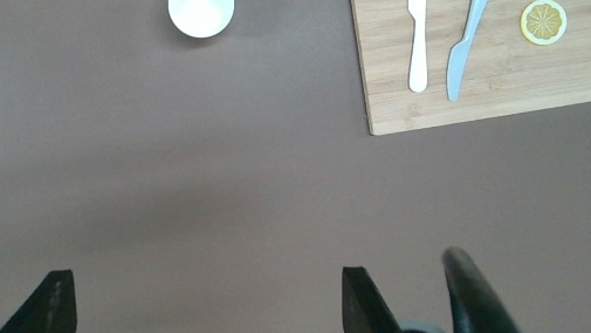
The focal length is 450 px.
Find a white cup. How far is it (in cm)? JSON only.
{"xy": [200, 1], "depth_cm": 54.0}
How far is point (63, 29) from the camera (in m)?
0.608
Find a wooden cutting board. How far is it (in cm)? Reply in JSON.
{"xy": [514, 75], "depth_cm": 59.1}
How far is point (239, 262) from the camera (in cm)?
62.5
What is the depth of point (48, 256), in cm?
62.8
